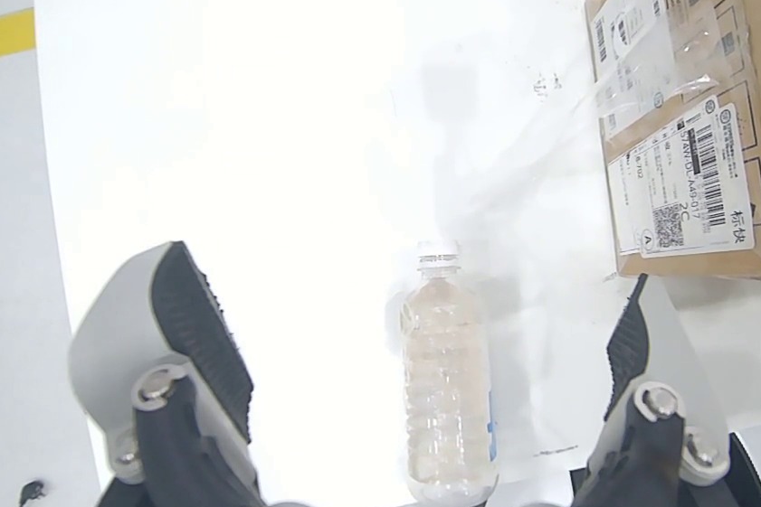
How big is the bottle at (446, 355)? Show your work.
True span: about 17.2 cm
Opposite edges: (441, 240), (454, 505)
Span in pixels = sqrt((454 - 441)^2 + (505 - 240)^2) = 265 px
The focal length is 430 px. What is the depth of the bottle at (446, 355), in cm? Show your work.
Depth = focal length * true span / span in pixels = 430 * 17.2 / 265 = 27.9 cm
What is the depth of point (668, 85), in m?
0.26
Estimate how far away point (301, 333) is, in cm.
34.1
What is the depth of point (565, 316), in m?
0.35
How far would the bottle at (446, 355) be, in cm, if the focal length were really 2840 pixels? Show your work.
Depth = focal length * true span / span in pixels = 2840 * 17.2 / 265 = 184.3 cm
